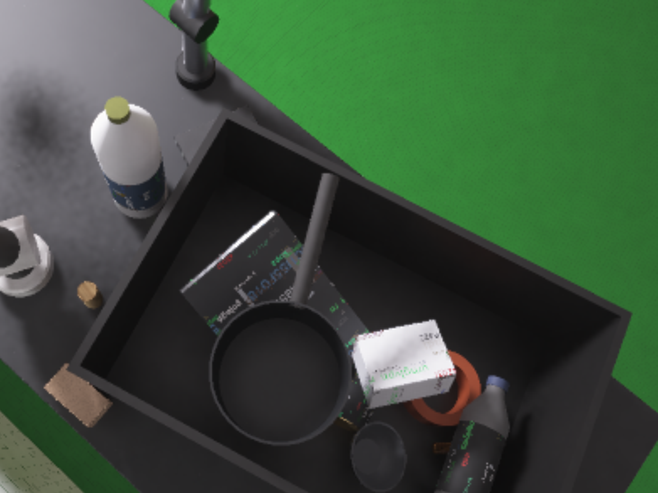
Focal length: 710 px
Question: Estimate the camera's range to the bowl seen at (x=377, y=456). Give it in cm.
Answer: About 104.6 centimeters

Question: By how much does the camera's distance to the spot at pixel (x=280, y=88) exceed its distance to the spot at pixel (x=197, y=81)? Give it in cm.
Answer: About 106.4 centimeters

Question: distance from camera to the box seen at (x=78, y=396)? Give it in cm.
Answer: About 99.8 centimeters

Question: Which is at less depth: the spot at pixel (x=387, y=291) or the spot at pixel (x=271, y=73)?
Answer: The spot at pixel (x=387, y=291)

Question: From where the camera stands, is the spot at pixel (x=44, y=483) or the spot at pixel (x=182, y=130) closer?
Answer: The spot at pixel (x=182, y=130)

Question: What depth would a depth sensor at the camera report for the spot at pixel (x=445, y=413)? Give it in cm.
Answer: About 111.7 centimeters

Question: Straight-line distance, the spot at pixel (x=280, y=88) to the bowl seen at (x=377, y=456)? Give it in cm.
Answer: About 144.5 centimeters

